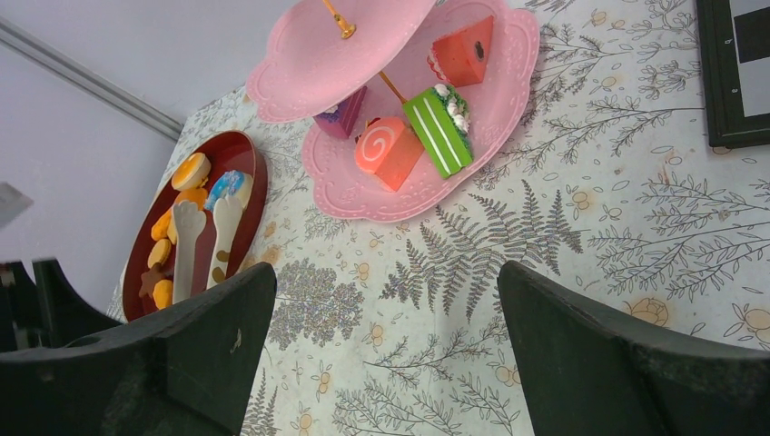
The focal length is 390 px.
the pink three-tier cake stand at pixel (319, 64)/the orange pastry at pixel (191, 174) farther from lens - The orange pastry
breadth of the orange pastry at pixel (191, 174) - 6.5 centimetres
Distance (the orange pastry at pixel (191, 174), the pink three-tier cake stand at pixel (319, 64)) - 35.8 centimetres
